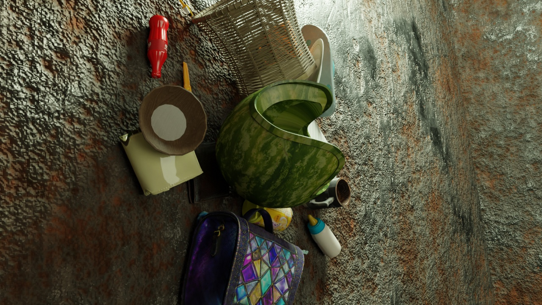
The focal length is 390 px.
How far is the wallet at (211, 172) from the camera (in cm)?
78.6
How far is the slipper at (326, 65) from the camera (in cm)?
111.4
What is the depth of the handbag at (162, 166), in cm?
68.3
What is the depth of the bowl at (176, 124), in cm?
64.0
